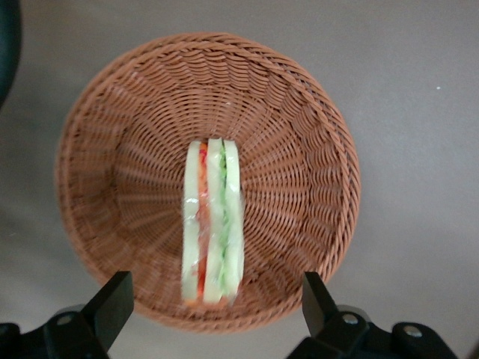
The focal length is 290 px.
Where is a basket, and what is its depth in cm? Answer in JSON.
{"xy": [314, 149], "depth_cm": 28.8}
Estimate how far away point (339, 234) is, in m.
0.268
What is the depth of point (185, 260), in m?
0.226
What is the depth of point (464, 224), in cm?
31.8
